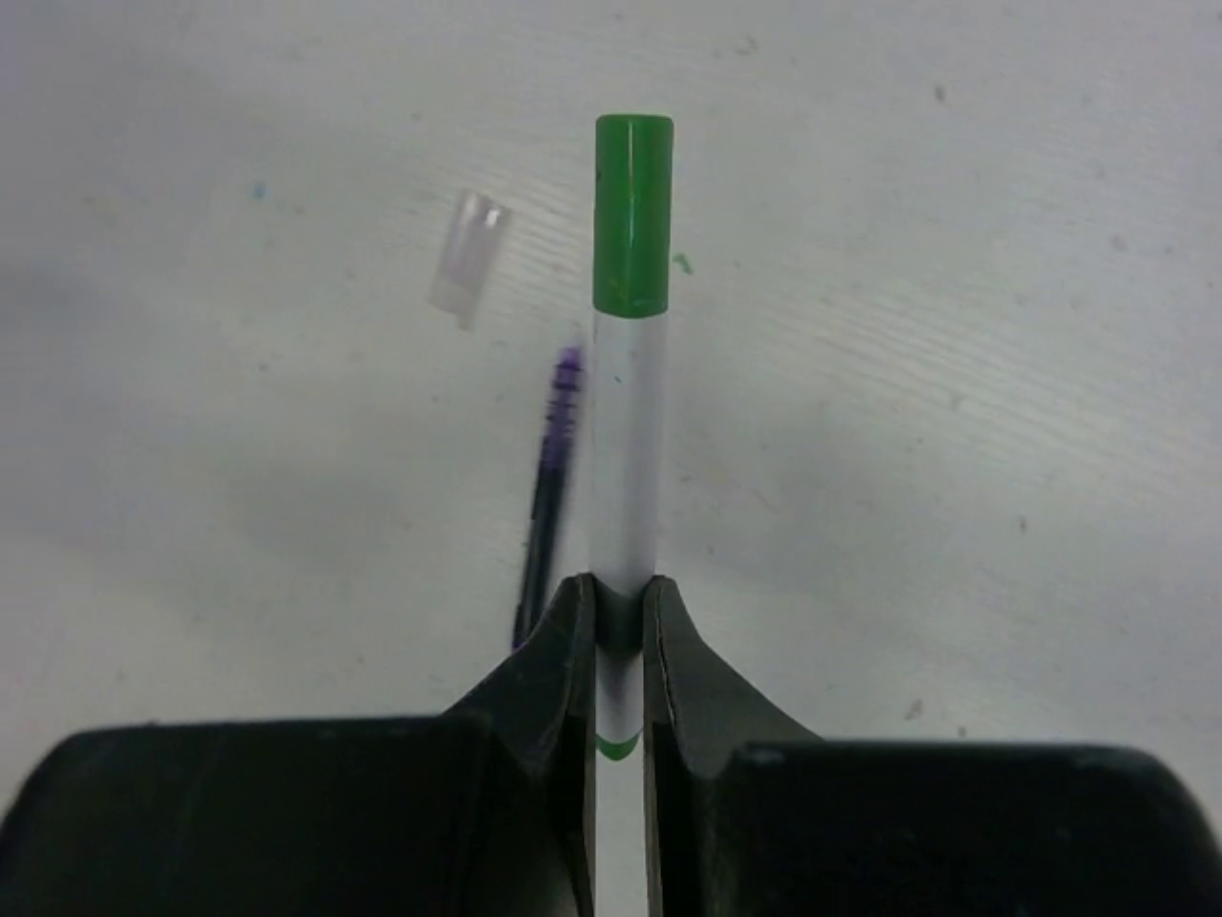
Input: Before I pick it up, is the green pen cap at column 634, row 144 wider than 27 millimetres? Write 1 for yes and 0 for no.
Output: 0
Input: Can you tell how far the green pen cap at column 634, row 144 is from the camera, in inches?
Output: Maybe 4 inches.
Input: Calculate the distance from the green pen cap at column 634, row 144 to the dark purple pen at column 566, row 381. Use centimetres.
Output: 14 centimetres or so.
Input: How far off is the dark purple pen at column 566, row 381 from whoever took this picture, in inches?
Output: About 10 inches.
